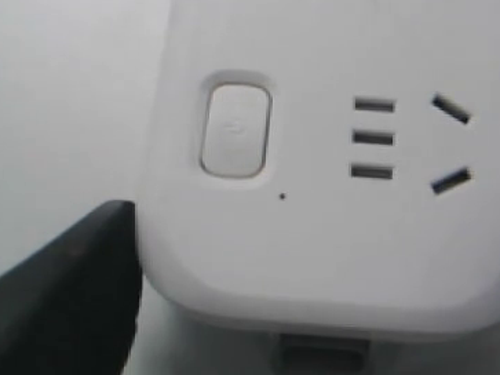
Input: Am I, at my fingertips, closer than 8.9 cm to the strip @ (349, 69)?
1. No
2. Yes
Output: 2
